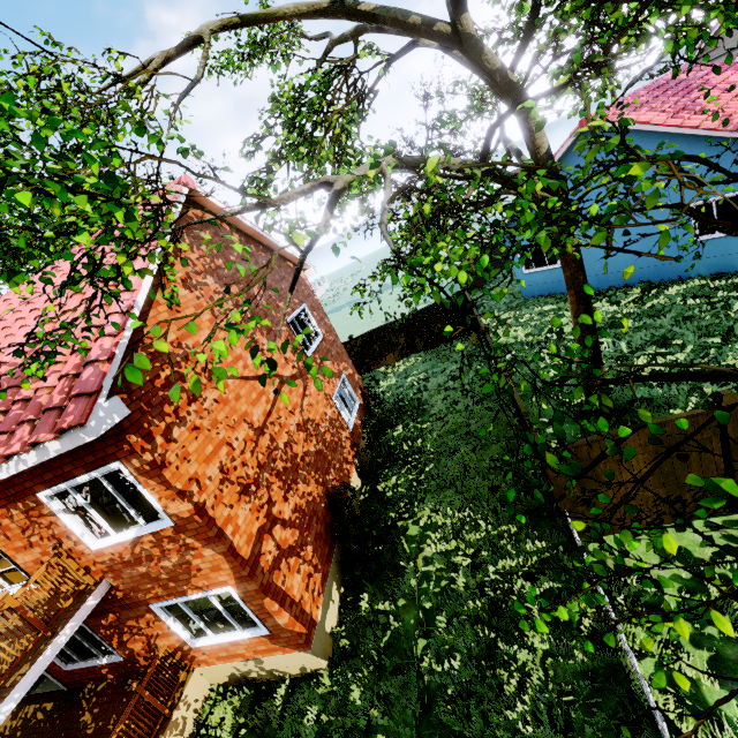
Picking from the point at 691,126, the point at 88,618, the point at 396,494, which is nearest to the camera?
the point at 88,618

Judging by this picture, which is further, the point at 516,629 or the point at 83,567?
the point at 83,567

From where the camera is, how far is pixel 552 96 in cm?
636

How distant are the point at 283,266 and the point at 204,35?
625cm

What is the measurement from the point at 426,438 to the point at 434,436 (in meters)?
0.29

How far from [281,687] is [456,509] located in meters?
5.37

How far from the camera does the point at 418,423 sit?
14.1 meters

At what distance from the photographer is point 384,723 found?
6266mm

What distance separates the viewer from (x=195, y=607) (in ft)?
31.9

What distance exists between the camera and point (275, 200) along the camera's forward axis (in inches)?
178

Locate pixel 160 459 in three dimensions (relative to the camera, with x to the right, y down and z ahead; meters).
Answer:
(-3.23, 1.40, 5.72)

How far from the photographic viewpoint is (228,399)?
25.1ft

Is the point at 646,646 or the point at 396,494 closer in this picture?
the point at 646,646

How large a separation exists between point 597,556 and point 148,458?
5.78 metres

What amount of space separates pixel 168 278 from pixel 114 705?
9.42 m

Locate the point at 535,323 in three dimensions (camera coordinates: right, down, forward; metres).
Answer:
(7.76, -2.12, 17.19)

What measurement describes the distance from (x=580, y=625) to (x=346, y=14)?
11607 millimetres

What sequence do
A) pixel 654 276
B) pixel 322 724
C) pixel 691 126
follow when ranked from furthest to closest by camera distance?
pixel 654 276, pixel 691 126, pixel 322 724

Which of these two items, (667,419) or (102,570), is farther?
(102,570)

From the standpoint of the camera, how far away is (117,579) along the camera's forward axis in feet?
23.0

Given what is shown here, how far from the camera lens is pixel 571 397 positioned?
11.4 ft

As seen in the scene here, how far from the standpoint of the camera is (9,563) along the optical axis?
7.71m

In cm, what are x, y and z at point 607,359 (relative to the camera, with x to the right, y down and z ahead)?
(774, -32, 1200)
